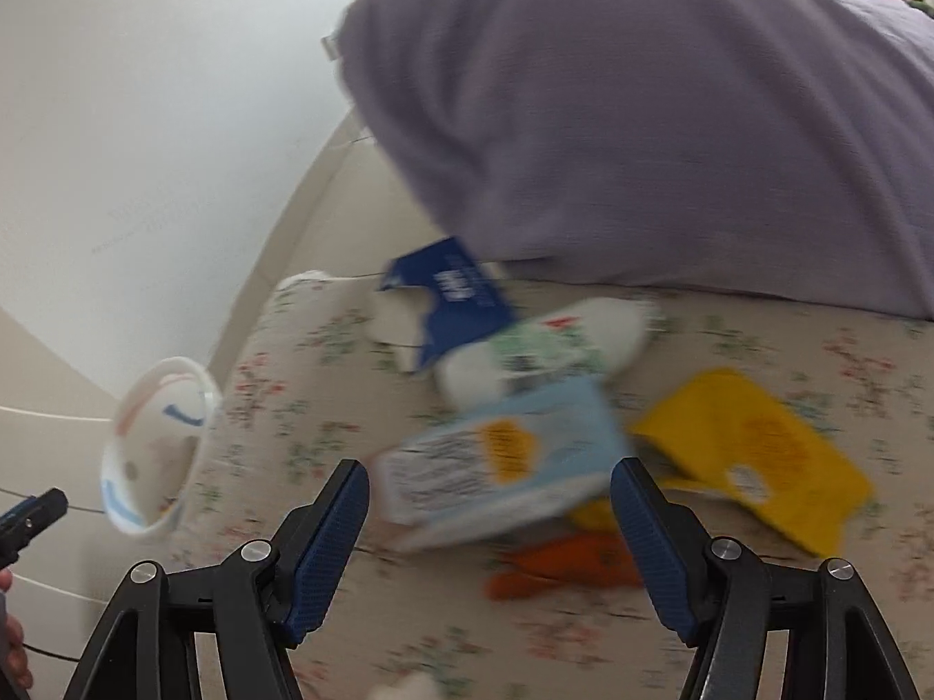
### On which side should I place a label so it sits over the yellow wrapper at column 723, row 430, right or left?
right

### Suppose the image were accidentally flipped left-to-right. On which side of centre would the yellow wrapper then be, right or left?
left

